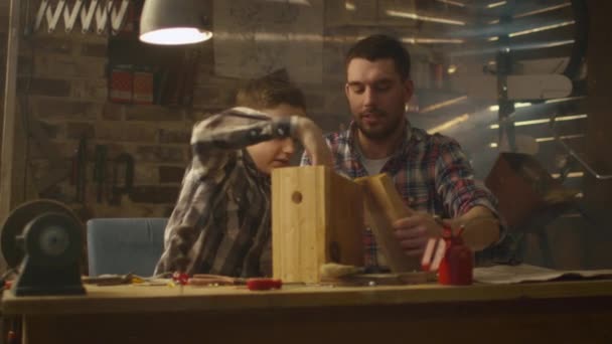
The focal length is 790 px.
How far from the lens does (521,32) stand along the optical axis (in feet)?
13.8

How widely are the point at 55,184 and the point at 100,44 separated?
61cm

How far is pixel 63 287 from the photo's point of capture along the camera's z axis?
109cm

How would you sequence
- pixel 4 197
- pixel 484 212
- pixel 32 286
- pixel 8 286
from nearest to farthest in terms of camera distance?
pixel 32 286, pixel 8 286, pixel 484 212, pixel 4 197

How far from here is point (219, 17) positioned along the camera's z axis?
358 cm

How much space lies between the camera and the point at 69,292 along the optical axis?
109 centimetres

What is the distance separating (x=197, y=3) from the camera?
236 centimetres

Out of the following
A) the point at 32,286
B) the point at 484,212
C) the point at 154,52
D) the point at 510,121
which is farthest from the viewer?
the point at 510,121

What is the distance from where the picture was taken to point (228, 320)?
117 cm

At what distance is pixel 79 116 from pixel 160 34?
2.96 ft

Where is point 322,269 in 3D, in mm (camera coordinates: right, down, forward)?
(29, 167, 1367)

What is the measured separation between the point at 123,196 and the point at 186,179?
57.0 inches

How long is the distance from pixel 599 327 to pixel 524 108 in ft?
9.15

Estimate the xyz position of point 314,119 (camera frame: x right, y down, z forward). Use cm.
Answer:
(4, -25, 371)

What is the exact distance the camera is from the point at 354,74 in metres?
2.29

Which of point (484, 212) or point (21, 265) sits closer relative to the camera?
point (21, 265)

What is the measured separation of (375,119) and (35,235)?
1392mm

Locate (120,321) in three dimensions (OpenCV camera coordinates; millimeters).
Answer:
(-259, 209, 1109)

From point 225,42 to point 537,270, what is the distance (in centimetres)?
222

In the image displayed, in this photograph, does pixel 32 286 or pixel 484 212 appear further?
pixel 484 212

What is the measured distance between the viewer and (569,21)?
4223 millimetres

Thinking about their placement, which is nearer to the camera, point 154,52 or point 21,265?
point 21,265

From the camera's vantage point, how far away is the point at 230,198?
196 centimetres
